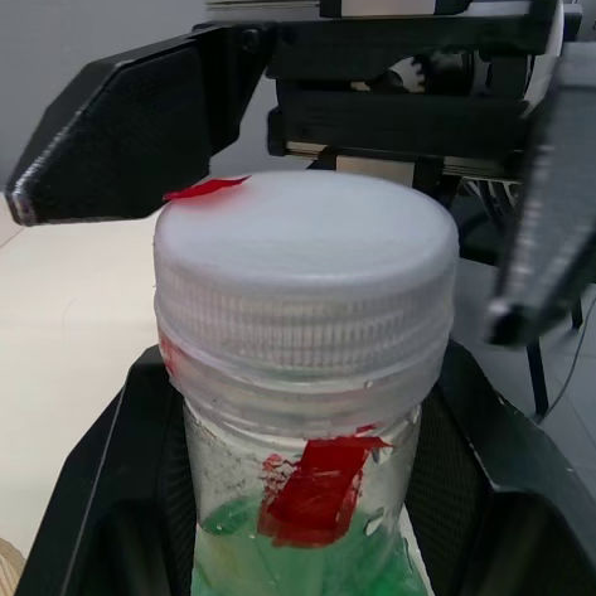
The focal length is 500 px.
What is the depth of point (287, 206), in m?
0.07
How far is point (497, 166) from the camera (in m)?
0.10
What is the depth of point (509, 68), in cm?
9.1
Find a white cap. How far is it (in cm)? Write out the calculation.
Pixel: (330, 240)
Edges: (155, 252), (452, 311)
Span in the image = sqrt((452 - 155)^2 + (311 - 252)^2) = 303 px
Real span ≈ 3.6 cm
Distance = focal length * real span / span in the image = 500 * 3.6 / 303 = 5.9 cm
